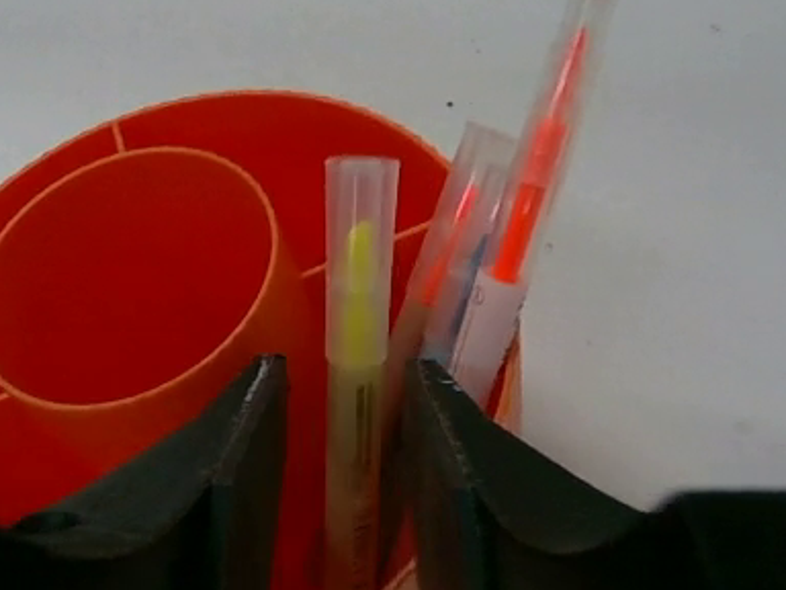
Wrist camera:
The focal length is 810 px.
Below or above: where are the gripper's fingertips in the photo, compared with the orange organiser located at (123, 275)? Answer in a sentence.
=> In the photo, the gripper's fingertips are below the orange organiser located at (123, 275).
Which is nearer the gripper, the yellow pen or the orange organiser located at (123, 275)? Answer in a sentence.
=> It would be the yellow pen.
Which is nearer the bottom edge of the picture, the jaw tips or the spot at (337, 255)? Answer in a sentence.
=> The jaw tips are nearer the bottom of the picture than the spot at (337, 255).
